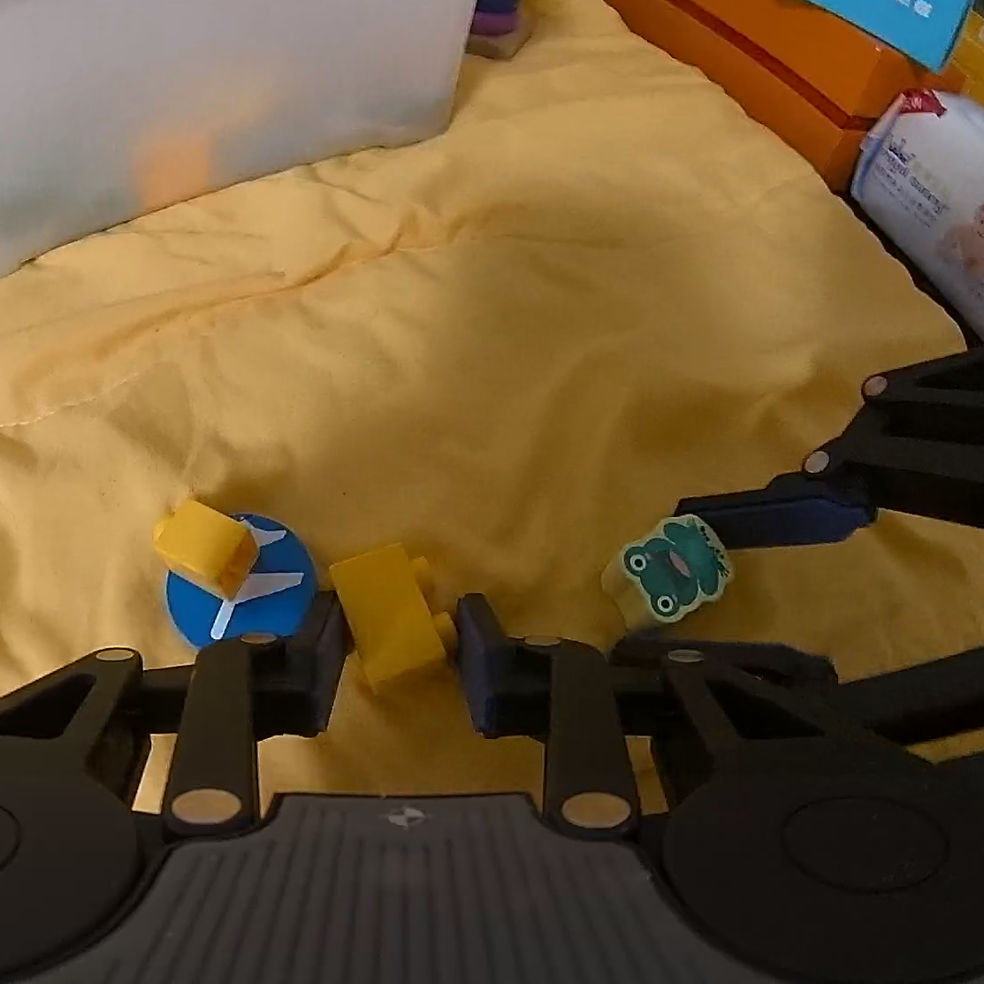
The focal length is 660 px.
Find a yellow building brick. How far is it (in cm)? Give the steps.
Position in the image: (392, 614)
Opposite edges: (370, 551), (415, 677)
Size in pixels = √((415 − 370)² + (677 − 551)²) = 134 px
Actual size ≈ 3.1 cm
Depth = focal length × actual size ÷ size in pixels = 660 × 3.1 ÷ 134 = 15.3 cm
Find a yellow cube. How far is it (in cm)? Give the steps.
Position in the image: (206, 560)
Opposite edges: (159, 521), (249, 571)
Size in pixels = √((249 − 159)² + (571 − 521)²) = 103 px
Actual size ≈ 2.4 cm
Depth = focal length × actual size ÷ size in pixels = 660 × 2.4 ÷ 103 = 15.4 cm
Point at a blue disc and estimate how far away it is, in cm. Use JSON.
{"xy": [241, 596], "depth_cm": 15.5}
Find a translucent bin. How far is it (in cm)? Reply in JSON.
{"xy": [153, 57], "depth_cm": 17.5}
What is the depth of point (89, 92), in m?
0.17
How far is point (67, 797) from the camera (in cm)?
5.7
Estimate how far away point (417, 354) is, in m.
0.20
